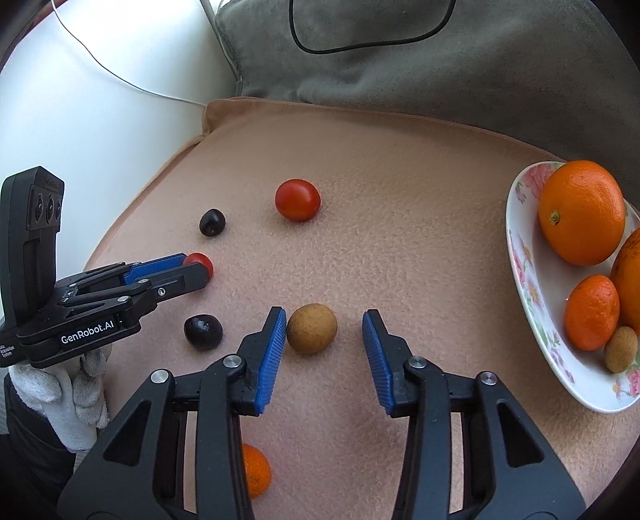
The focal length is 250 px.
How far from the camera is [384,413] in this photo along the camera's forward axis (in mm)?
96

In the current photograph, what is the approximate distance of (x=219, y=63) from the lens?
0.29m

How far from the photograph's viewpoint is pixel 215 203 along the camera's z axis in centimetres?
22.3

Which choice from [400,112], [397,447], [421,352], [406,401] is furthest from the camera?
[400,112]

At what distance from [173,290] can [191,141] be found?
11.84 inches

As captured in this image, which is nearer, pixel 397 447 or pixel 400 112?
pixel 397 447

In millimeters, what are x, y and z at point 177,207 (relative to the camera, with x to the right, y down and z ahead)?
(-163, -51, 242)

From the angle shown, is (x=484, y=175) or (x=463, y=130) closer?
(x=484, y=175)

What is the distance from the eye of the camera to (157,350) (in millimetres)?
143

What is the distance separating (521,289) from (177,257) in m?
0.22

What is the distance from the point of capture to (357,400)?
0.10m

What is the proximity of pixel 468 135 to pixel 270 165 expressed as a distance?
0.638 feet

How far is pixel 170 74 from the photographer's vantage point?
238 millimetres

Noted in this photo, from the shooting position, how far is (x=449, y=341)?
0.11 meters

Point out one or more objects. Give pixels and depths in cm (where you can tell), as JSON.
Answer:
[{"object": "tangerine", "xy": [255, 472]}, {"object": "brown round fruit", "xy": [311, 328], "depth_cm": 11.3}]

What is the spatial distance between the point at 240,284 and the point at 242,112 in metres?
0.28

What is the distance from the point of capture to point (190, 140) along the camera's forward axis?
32.3 cm

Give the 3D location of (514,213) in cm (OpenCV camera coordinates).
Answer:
(10.8, -2.2, 10.6)
